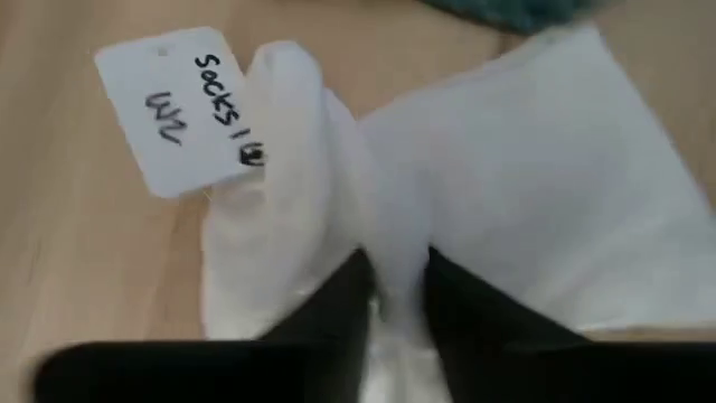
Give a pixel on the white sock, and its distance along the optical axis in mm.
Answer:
[492,180], 110 mm

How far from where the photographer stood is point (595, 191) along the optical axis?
110mm

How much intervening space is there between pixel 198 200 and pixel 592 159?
118mm

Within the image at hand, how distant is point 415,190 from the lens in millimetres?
109

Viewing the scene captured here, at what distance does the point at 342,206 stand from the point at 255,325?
1.60 inches

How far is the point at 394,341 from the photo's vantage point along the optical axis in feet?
0.316

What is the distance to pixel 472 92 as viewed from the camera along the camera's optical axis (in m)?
0.117

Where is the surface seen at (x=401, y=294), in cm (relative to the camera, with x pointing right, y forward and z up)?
(1.0, 9.5, -2.4)

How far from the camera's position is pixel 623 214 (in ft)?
0.360

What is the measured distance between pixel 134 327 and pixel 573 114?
0.149m

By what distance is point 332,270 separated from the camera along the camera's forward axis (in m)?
0.102

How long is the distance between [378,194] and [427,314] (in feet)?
0.116

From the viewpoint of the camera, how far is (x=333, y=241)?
0.337ft

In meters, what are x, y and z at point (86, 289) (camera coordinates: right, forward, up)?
(-0.081, 0.106, -0.025)

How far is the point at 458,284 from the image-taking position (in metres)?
0.080
